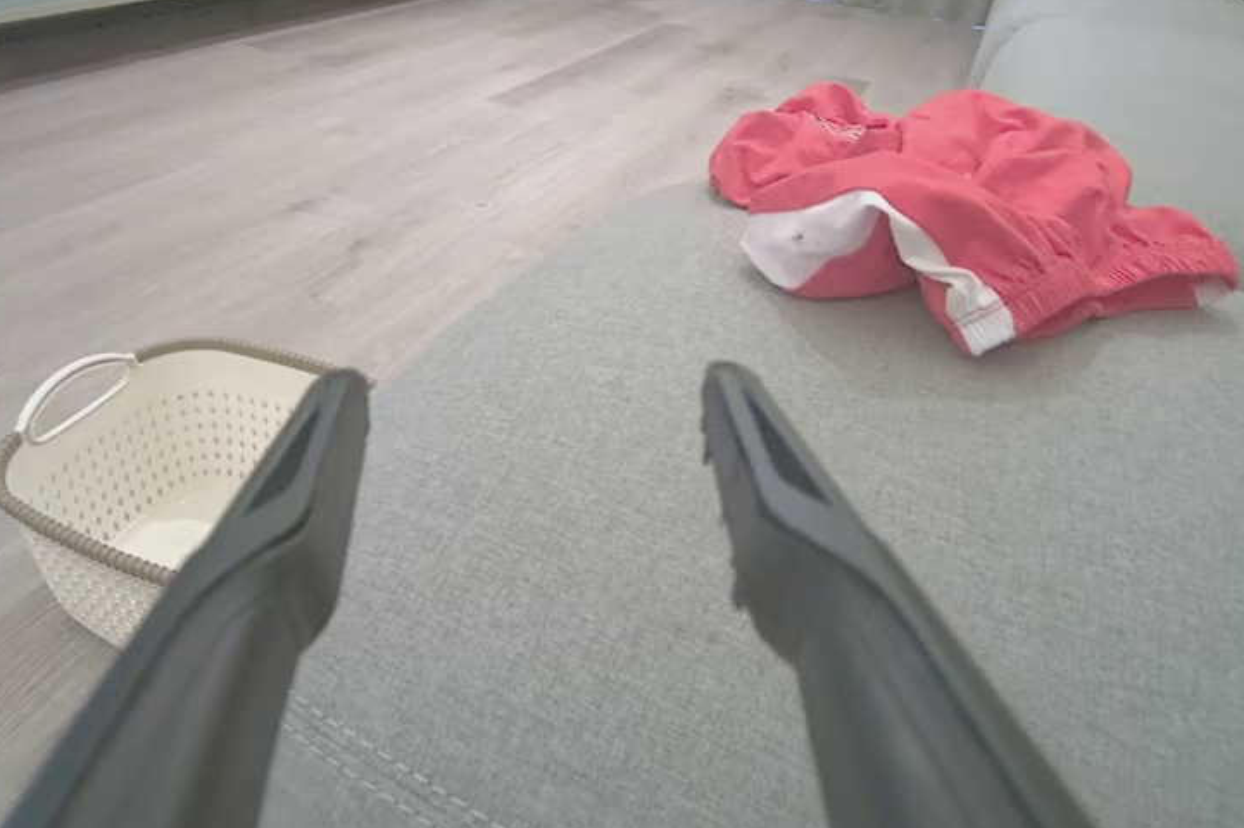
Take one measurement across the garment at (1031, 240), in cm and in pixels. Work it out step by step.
True size ~ 27.6 cm
Opposite edges: (723, 136), (1208, 301)
Size in pixels = sqrt((1208 - 723)**2 + (301 - 136)**2) = 512 px
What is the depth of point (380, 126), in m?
1.74
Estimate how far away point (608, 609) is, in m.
0.26
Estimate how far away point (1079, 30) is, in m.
1.29
